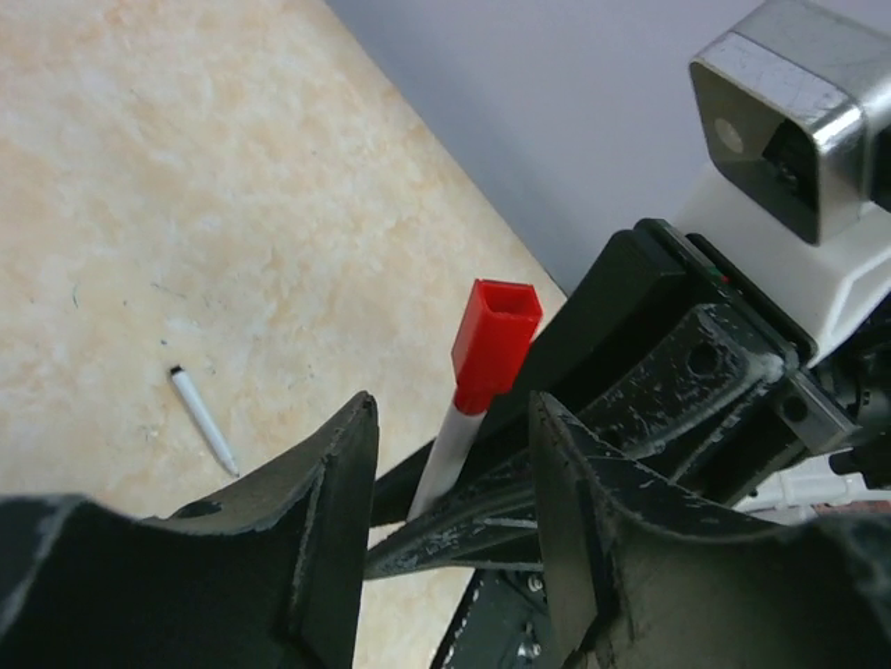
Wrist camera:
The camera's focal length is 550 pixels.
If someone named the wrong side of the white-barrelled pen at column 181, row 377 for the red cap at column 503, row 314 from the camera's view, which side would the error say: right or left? left
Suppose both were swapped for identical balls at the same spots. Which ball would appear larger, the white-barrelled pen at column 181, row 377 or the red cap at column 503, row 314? the red cap
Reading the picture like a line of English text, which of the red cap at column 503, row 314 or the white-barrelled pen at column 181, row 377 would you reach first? the white-barrelled pen
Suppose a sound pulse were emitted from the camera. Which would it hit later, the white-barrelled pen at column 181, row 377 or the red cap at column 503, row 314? the white-barrelled pen
